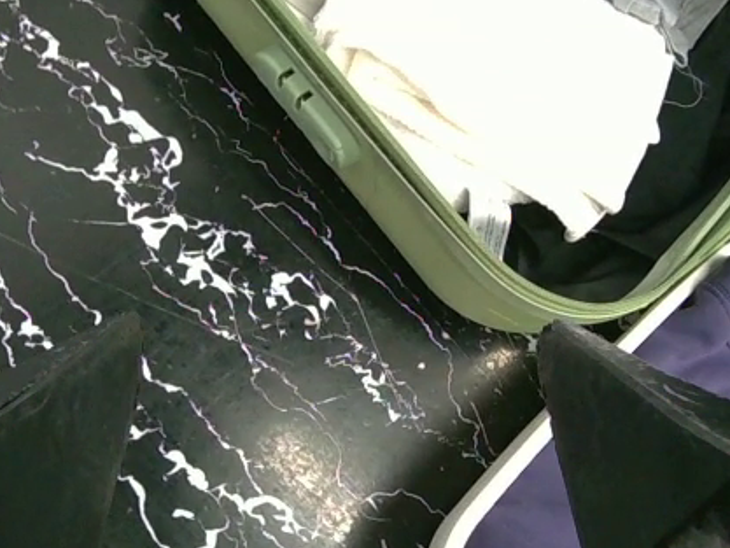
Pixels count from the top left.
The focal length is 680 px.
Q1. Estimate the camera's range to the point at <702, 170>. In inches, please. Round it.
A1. 18 in

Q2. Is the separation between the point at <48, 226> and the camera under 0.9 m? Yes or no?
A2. yes

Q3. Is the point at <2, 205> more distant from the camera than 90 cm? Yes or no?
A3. no

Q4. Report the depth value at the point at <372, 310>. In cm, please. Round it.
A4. 44 cm

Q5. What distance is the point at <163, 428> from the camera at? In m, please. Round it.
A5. 0.38 m

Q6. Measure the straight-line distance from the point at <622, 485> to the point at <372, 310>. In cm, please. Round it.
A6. 33 cm

